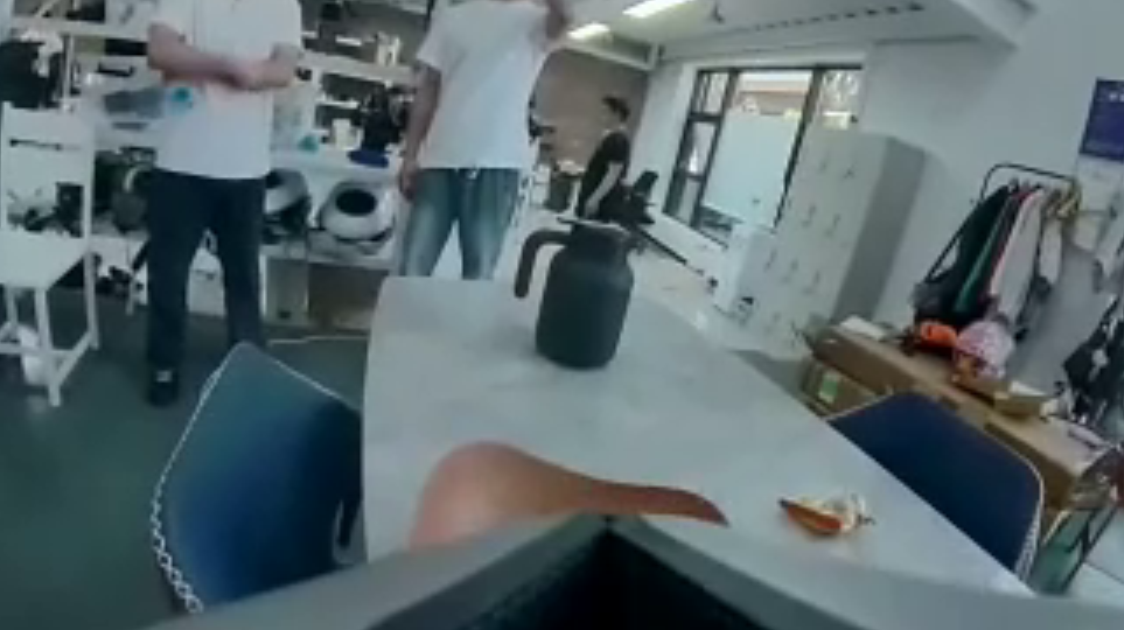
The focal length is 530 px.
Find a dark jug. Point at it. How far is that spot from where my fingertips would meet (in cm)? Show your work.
Where the fingertips would meet: pixel (633, 500), depth ≈ 11.0 cm
Dark jug: pixel (586, 288), depth ≈ 76.1 cm
Forward = object depth − fingertip depth = 76.1 − 11.0 = 65.1 cm
Right of the fingertips ≈ -2.4 cm
Down from the fingertips ≈ -0.8 cm
Distance = √(forward² + right² + down²) = √(65.1² + (-2.4)² + (-0.8)²) = 65.1 cm
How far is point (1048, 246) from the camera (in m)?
2.225
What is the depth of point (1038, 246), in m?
2.258
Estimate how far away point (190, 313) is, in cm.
196.3
